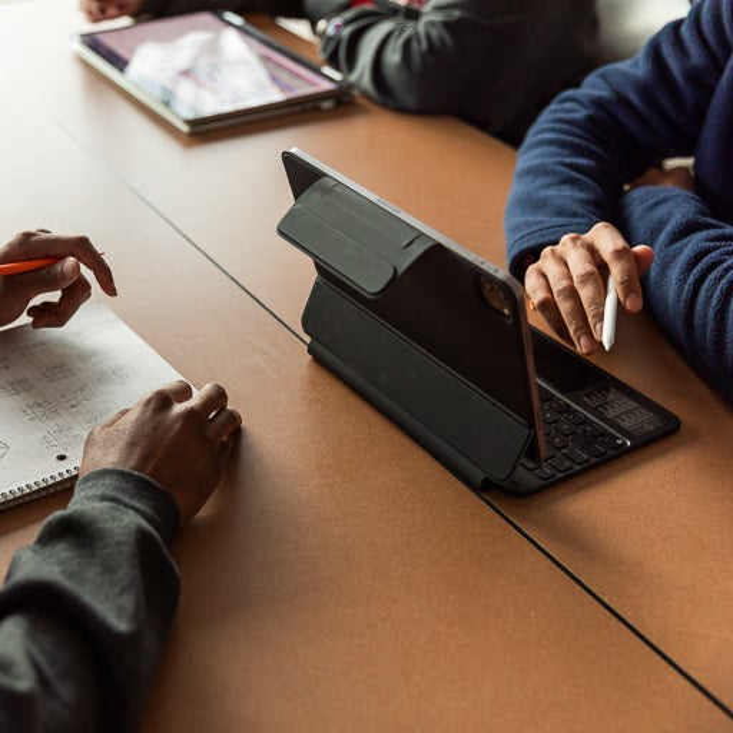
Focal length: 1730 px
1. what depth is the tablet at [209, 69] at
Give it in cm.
207.4 centimetres
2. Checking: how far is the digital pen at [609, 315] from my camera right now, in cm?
142.5 centimetres
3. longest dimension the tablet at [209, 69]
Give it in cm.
33.5 centimetres
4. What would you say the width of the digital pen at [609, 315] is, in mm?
10 millimetres
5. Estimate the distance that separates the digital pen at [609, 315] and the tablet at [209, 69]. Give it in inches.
32.2 inches
